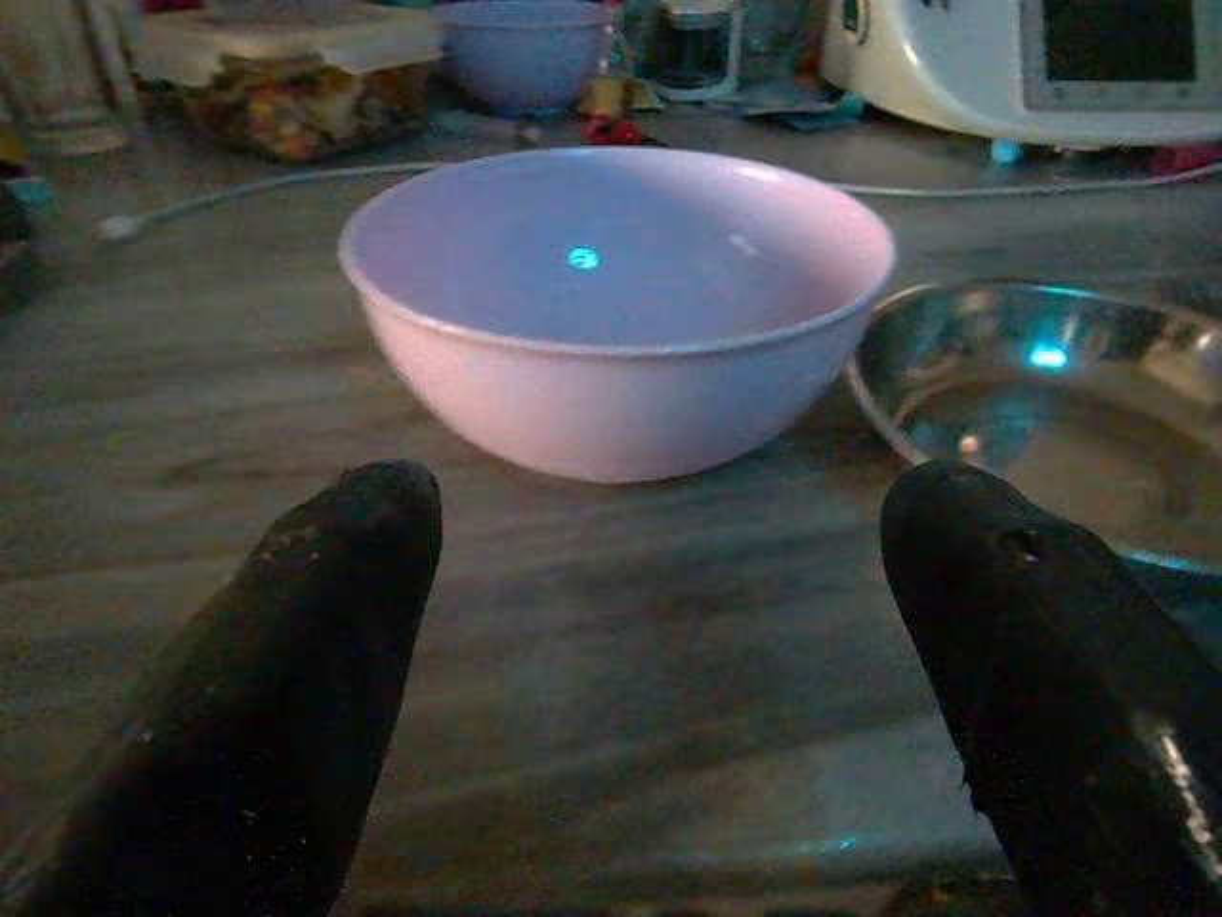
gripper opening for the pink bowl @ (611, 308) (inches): 4.5
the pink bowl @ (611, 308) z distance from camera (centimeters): 24.9
